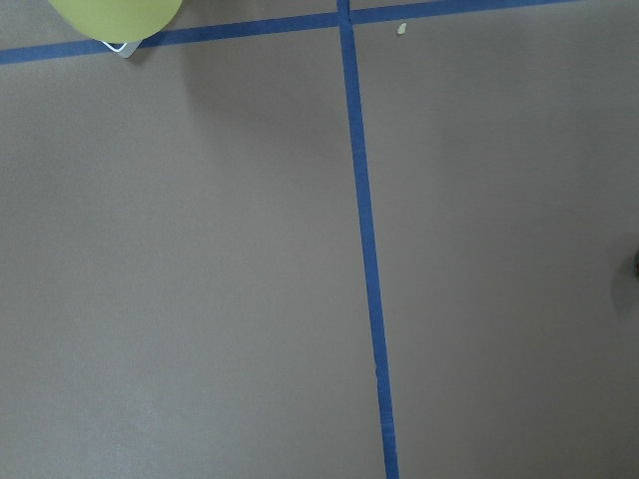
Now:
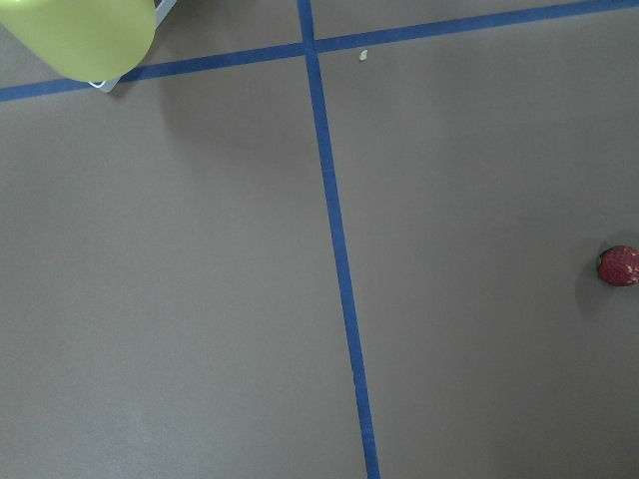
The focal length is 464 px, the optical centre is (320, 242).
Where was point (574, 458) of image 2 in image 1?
[599, 460]
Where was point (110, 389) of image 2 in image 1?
[120, 373]
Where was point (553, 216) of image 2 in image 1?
[593, 208]
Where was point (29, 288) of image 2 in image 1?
[37, 264]
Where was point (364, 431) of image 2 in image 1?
[384, 425]
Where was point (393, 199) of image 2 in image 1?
[426, 184]
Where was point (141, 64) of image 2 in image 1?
[165, 28]
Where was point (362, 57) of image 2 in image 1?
[401, 31]
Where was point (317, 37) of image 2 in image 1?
[352, 7]
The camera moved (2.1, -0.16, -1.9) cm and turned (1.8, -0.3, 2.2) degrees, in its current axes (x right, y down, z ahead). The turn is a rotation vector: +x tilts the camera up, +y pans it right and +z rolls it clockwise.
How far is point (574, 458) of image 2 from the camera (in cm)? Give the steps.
Match in image 1: (599, 460)
Lens distortion: small
With the camera's turn undone = (599, 460) rotated by (-1.8, 0.3, -2.2) degrees = (615, 468)
Shift in x = 615 - 574 = 41 px
Pixels from centre = 615 - 320 = 295 px
Depth = (focal length × move right - pixels from centre × move ahead) / shift = (464 × 2.1 - 295 × (-1.9)) / 41 = (974.4 - (-560.5)) / 41 = 1534.9 / 41 = 37.4 cm
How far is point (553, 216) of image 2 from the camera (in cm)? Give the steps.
Match in image 1: (593, 208)
Lens distortion: small
With the camera's turn undone = (593, 208) rotated by (-1.8, 0.3, -2.2) degrees = (594, 212)
Shift in x = 594 - 553 = 41 px
Pixels from centre = 594 - 320 = 274 px
Depth = (focal length × move right - pixels from centre × move ahead) / shift = (464 × 2.1 - 274 × (-1.9)) / 41 = (974.4 - (-520.6)) / 41 = 1495 / 41 = 36.5 cm
